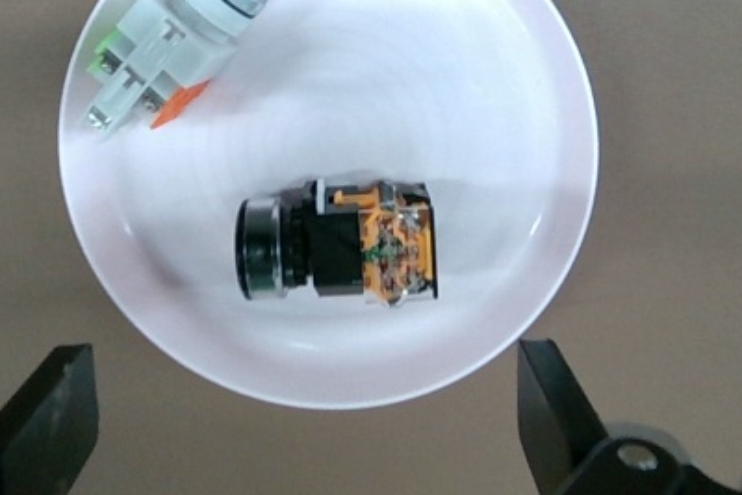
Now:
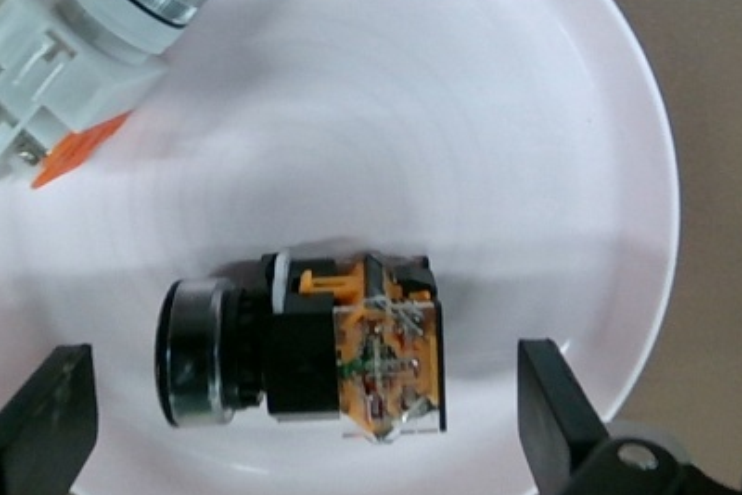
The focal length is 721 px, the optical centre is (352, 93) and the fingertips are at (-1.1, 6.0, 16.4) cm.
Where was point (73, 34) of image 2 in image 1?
[181, 22]
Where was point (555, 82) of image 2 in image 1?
[513, 57]
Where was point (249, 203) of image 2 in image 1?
[296, 143]
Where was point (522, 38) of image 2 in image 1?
[489, 25]
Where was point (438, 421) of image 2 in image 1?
[432, 292]
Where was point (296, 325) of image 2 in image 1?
[333, 222]
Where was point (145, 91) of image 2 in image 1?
[222, 65]
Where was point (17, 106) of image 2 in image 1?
[145, 71]
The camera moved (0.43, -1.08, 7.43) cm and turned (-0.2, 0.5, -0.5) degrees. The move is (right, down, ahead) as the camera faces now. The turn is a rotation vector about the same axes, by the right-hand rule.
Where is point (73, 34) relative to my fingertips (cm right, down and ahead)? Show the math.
Same point in image 1: (181, 22)
Lens distortion: small
Corrected for the turn = (181, 22) rotated by (0.2, -0.5, 0.5) degrees = (175, 18)
Disparity in x = 175 − 73 = 102 px
Pixels from centre = 175 − 352 = -177 px
Depth = (focal length × move right − pixels from centre × move ahead) ÷ disparity = (721 × 0.43 − (-177) × 7.43) ÷ 102 = (310.03 − (-1315.11)) ÷ 102 = 1625.14 ÷ 102 = 15.9 cm
Right of the camera = (x − centre x) × depth ÷ focal length = (73 − 352) × 15.9 ÷ 721 = -6.2 cm
Down from the camera = (y − centre y) × depth ÷ focal length = (34 − 93) × 15.9 ÷ 721 = -1.3 cm
From the fingertips = (right, down, depth) − fingertips = (-6.2, -1.3, 15.9) − (-1.1, 6.0, 16.4) = (-5.1, -7.3, -0.5) cm
Between the fingers? no
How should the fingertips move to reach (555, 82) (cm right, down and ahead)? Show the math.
Same point in image 1: (513, 57)
Lens distortion: small
Corrected for the turn = (513, 57) rotated by (0.2, -0.5, 0.5) degrees = (507, 56)
Disparity in x = 507 − 555 = -48 px
Pixels from centre = 507 − 352 = 155 px
Depth = (focal length × move right − pixels from centre × move ahead) ÷ disparity = (721 × 0.43 − 155 × 7.43) ÷ (-48) = (310.03 − 1151.65) ÷ (-48) = -841.62 ÷ (-48) = 17.5 cm
Right of the camera = (x − centre x) × depth ÷ focal length = (555 − 352) × 17.5 ÷ 721 = 4.9 cm
Down from the camera = (y − centre y) × depth ÷ focal length = (82 − 93) × 17.5 ÷ 721 = -0.3 cm
From the fingertips = (right, down, depth) − fingertips = (4.9, -0.3, 17.5) − (-1.1, 6.0, 16.4) = (6.0, -6.3, 1.1) cm
Between the fingers? no
